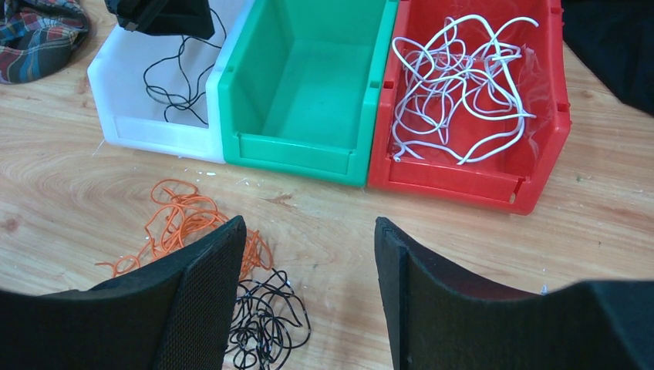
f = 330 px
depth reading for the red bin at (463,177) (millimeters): 238
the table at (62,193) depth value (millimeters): 321
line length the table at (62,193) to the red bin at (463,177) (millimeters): 367
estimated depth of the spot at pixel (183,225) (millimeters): 285
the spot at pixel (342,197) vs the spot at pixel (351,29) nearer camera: spot at pixel (342,197)
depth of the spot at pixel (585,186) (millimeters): 268
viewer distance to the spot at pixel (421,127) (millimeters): 295
